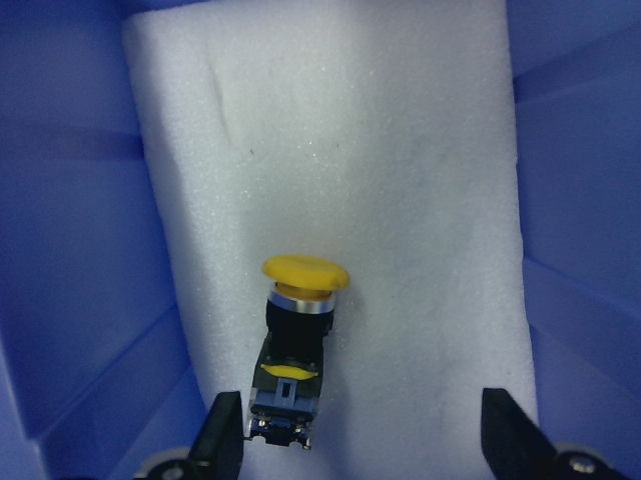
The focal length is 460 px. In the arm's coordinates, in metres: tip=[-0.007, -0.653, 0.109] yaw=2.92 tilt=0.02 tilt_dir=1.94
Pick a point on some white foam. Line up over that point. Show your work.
White foam: at (402, 151)
Spot straight below the gripper: (348, 340)
Gap right in the picture ≈ 0.027 m
Gap up in the picture ≈ 0.091 m
Picture right, in the arm's axes = (cos(yaw), sin(yaw)) = (cos(2.92), sin(2.92)) = (-0.976, 0.220)
Picture up, in the arm's axes = (-sin(yaw), cos(yaw)) = (-0.220, -0.976)
Move = gap right × picture right + gap up × picture up = 0.027 × (-0.976, 0.220) + 0.091 × (-0.220, -0.976) = (-0.046, -0.083) m
Target = tip + move = (-0.007, -0.653) + (-0.046, -0.083) = (-0.053, -0.736) m
Length of the move = √((-0.046)² + (-0.083)²) = 0.095 m
Lined up before the move (within 0.02 m)? 0.095 ≥ 0.02, so no
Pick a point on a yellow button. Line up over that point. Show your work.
Yellow button: at (294, 345)
Spot straight below the gripper: (348, 340)
Gap right in the picture ≈ -0.025 m
Gap up in the picture ≈ 0.009 m
Picture right, in the arm's axes = (cos(yaw), sin(yaw)) = (cos(2.92), sin(2.92)) = (-0.976, 0.220)
Picture up, in the arm's axes = (-sin(yaw), cos(yaw)) = (-0.220, -0.976)
Move = gap right × picture right + gap up × picture up = -0.025 × (-0.976, 0.220) + 0.009 × (-0.220, -0.976) = (0.022, -0.014) m
Target = tip + move = (-0.007, -0.653) + (0.022, -0.014) = (0.015, -0.667) m
Length of the move = √(0.022² + (-0.014)²) = 0.026 m
Lined up before the move (within 0.02 m)? 0.026 ≥ 0.02, so no
